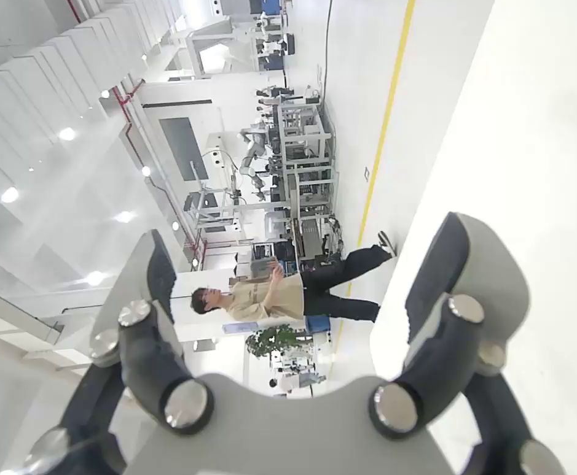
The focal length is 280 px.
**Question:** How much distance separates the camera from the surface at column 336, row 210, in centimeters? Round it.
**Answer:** 437 cm.

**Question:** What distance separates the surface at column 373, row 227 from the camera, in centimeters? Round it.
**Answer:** It's about 277 cm away.

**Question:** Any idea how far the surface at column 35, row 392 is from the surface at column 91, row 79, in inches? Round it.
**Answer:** They're about 181 in apart.

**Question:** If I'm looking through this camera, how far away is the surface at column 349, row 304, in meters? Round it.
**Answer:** The surface at column 349, row 304 sits about 2.57 m away.

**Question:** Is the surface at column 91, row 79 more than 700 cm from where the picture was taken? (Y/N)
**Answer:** N

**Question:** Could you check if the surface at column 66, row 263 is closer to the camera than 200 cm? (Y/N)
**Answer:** N

